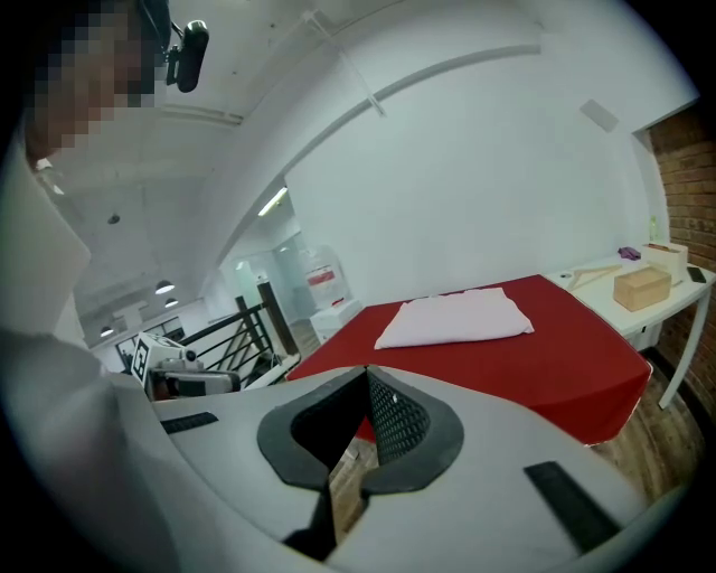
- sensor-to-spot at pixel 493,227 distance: 76.2 centimeters
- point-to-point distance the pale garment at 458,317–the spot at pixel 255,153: 234.5 centimeters
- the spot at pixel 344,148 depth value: 100.9 centimeters
